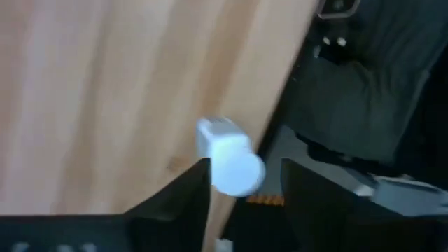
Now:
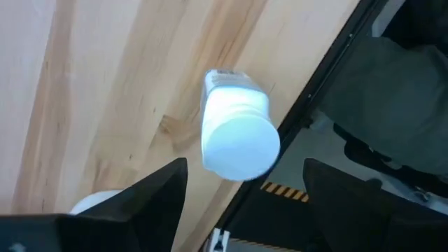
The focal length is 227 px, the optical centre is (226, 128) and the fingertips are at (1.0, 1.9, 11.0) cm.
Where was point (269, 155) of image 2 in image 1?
[254, 176]
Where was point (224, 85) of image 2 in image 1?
[219, 134]
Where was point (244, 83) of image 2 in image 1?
[231, 130]
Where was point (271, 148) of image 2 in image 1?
[254, 171]
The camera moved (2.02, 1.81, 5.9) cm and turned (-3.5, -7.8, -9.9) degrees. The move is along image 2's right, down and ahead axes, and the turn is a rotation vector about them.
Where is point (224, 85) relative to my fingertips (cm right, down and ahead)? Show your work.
In image 1: (219, 134)
Lens distortion: small
Corrected for the turn = (219, 134) rotated by (3.5, 7.8, 9.9) degrees = (250, 122)
Shift in y = 122 - 85 = 37 px
Pixels from centre = 122 - 128 = -6 px
Depth = (focal length * move down - pixels from centre * move ahead) / shift = (227 * 1.81 - (-6) * 5.9) / 37 = (410.87 - (-35.4)) / 37 = 446.27 / 37 = 12.1 cm
Right of the camera = (x - centre x) * depth / focal length = (224 - 226) * 12.1 / 227 = -0.1 cm
Down from the camera = (y - centre y) * depth / focal length = (85 - 128) * 12.1 / 227 = -2.3 cm
From the fingertips = (right, down, depth) - fingertips = (-0.1, -2.3, 12.1) - (1.0, 1.9, 11.0) = (-1.1, -4.2, 1.1) cm
Between the fingers? no
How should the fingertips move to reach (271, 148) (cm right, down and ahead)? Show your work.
In image 1: (254, 171)
Lens distortion: small
Corrected for the turn = (254, 171) rotated by (3.5, 7.8, 9.9) degrees = (279, 165)
Shift in y = 165 - 148 = 17 px
Pixels from centre = 165 - 128 = 37 px
Depth = (focal length * move down - pixels from centre * move ahead) / shift = (227 * 1.81 - 37 * 5.9) / 17 = (410.87 - 218.3) / 17 = 192.57 / 17 = 11.3 cm
Right of the camera = (x - centre x) * depth / focal length = (271 - 226) * 11.3 / 227 = 2.2 cm
Down from the camera = (y - centre y) * depth / focal length = (148 - 128) * 11.3 / 227 = 1.0 cm
From the fingertips = (right, down, depth) - fingertips = (2.2, 1.0, 11.3) - (1.0, 1.9, 11.0) = (1.2, -0.9, 0.3) cm
Between the fingers? maybe
